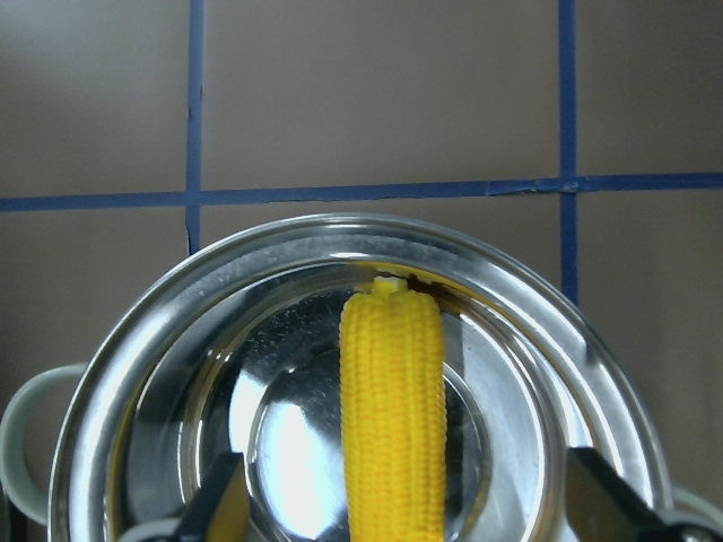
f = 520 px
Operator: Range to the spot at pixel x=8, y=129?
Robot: Approximately 36.4 cm.
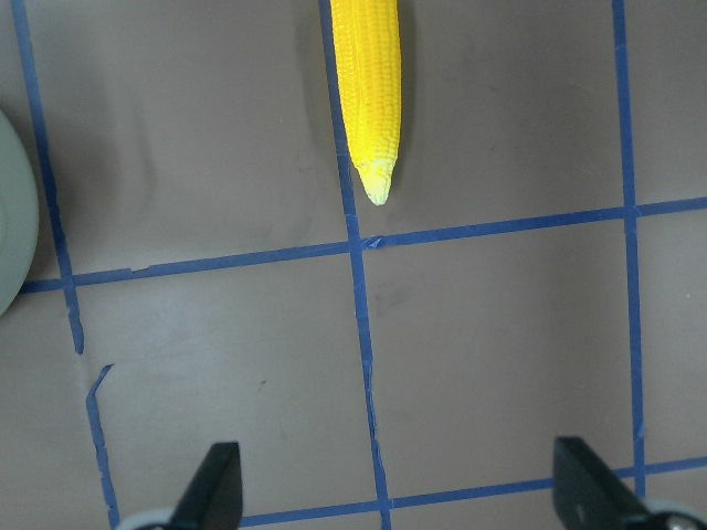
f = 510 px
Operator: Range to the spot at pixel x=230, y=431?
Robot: Approximately 45.8 cm.
